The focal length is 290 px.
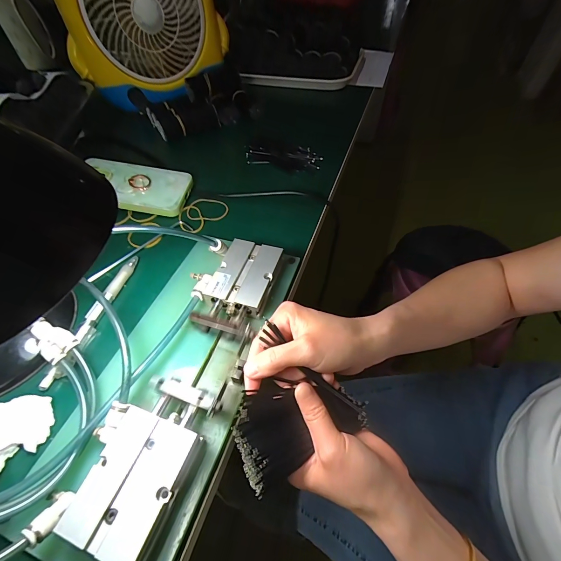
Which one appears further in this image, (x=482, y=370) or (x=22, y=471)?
(x=482, y=370)

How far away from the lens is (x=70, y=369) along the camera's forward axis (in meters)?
0.235

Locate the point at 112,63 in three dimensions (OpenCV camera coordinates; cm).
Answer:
(-28.1, -36.3, 49.3)

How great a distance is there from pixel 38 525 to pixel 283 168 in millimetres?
432

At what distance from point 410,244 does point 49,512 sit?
725 mm

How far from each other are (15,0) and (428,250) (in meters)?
1.032

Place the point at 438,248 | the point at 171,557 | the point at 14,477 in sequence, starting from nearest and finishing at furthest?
the point at 171,557 → the point at 14,477 → the point at 438,248

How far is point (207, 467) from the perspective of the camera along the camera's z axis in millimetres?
205

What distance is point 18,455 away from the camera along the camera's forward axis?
21.9 cm

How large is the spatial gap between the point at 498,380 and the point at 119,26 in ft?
2.594

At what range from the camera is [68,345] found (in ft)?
0.771

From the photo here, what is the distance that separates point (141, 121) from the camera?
0.545 metres

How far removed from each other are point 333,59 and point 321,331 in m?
0.583

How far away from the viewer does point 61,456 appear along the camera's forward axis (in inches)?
7.70

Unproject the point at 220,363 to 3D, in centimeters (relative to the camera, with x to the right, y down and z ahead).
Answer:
(-5.1, 7.0, 24.9)

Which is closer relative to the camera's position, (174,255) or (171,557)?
(171,557)

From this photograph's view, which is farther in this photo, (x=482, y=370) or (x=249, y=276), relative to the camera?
(x=482, y=370)

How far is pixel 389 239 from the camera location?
81.3 centimetres

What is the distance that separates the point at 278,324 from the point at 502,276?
240 millimetres

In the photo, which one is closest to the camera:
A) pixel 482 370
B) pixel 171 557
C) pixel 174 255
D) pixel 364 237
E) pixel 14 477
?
pixel 171 557

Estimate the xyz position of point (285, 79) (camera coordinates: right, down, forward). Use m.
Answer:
(0.011, -0.417, 0.612)

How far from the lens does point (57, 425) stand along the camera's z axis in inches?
9.13

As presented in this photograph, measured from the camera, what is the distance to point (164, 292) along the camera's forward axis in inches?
11.85
